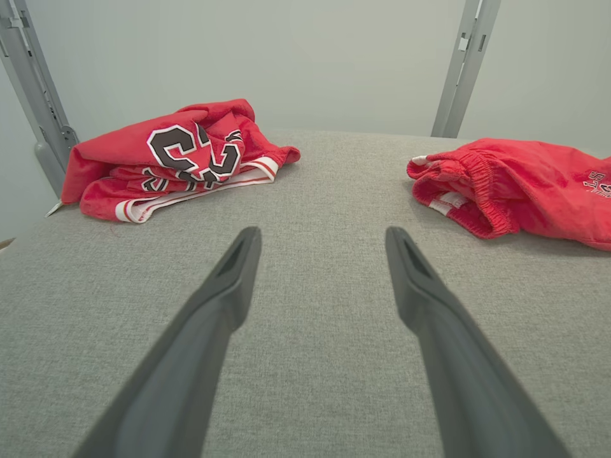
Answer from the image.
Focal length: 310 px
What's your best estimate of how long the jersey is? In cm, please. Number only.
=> 22.3
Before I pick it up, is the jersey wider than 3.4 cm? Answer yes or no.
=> Yes
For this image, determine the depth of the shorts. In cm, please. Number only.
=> 26.6
